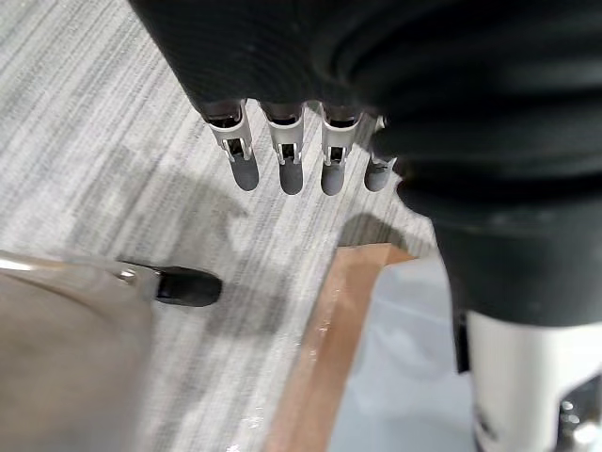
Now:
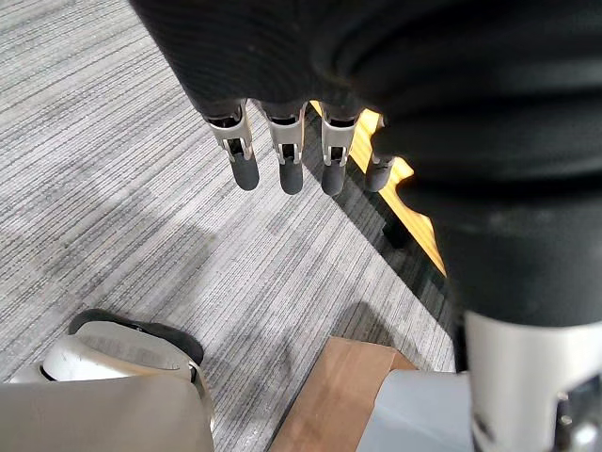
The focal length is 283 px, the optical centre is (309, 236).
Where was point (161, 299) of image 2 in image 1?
[176, 246]
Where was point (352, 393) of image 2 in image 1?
[355, 289]
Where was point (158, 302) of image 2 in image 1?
[174, 248]
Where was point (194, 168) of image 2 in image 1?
[163, 118]
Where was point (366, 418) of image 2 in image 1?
[366, 306]
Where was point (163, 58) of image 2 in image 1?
[98, 10]
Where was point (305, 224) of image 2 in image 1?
hidden
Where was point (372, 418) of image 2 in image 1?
[371, 305]
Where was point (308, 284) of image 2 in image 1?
[306, 205]
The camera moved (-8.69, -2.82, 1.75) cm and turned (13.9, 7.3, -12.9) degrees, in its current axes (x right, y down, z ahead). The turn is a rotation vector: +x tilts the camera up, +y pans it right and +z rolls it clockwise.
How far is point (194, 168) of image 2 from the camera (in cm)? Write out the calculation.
Same point in image 1: (163, 118)
Lens distortion: small
Without the rotation = (163, 118) rotated by (-13.9, -7.3, 12.9) degrees = (152, 155)
Shift in x = 152 - 194 = -42 px
Pixels from centre = 152 - 309 = -157 px
Depth = (focal length × move right - pixels from centre × move ahead) / shift = (283 × (-8.69) - (-157) × 1.75) / (-42) = (-2459.27 - (-274.75)) / (-42) = -2184.52 / (-42) = 52.0 cm
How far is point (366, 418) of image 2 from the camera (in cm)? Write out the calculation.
Same point in image 1: (366, 306)
Lens distortion: small
Without the rotation = (366, 306) rotated by (-13.9, -7.3, 12.9) degrees = (307, 391)
Shift in x = 307 - 366 = -59 px
Pixels from centre = 307 - 309 = -2 px
Depth = (focal length × move right - pixels from centre × move ahead) / shift = (283 × (-8.69) - (-2) × 1.75) / (-59) = (-2459.27 - (-3.5)) / (-59) = -2455.77 / (-59) = 41.6 cm
